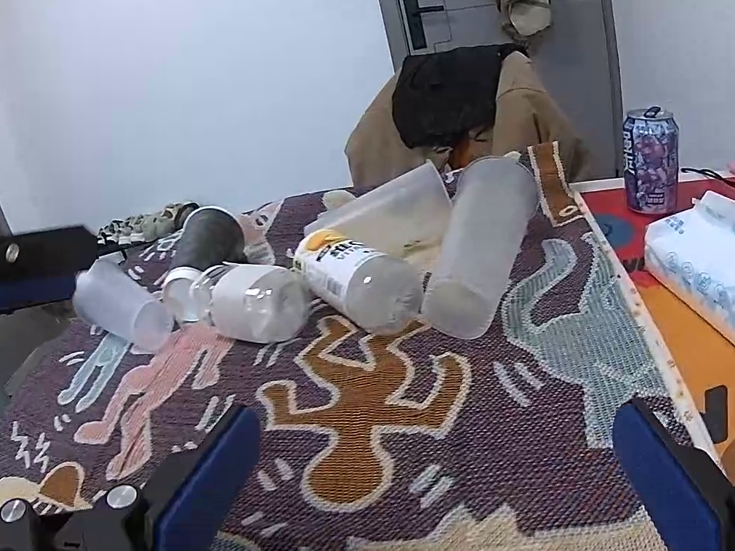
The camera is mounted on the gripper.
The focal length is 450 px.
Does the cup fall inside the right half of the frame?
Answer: yes
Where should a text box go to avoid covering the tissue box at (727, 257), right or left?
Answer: left
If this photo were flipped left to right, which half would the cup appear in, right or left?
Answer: left
